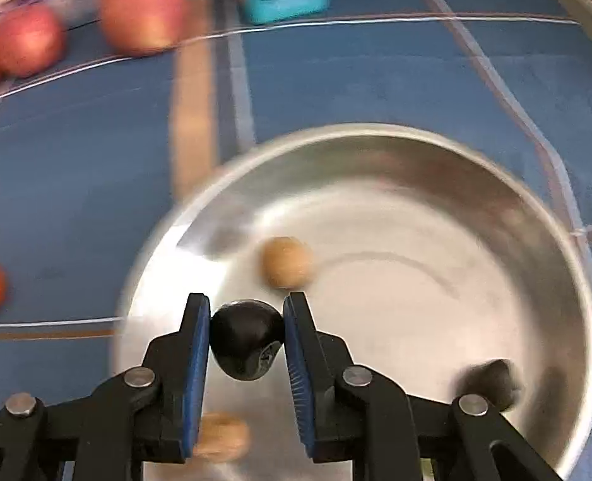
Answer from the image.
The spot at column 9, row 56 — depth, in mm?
251 mm.
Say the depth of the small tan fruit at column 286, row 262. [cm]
18.4 cm.
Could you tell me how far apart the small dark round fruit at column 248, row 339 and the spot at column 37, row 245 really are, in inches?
7.1 in.
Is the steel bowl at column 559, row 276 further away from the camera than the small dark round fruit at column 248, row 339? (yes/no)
Yes.
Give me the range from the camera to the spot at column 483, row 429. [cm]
6.3 cm.
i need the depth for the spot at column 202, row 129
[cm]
23.3 cm.
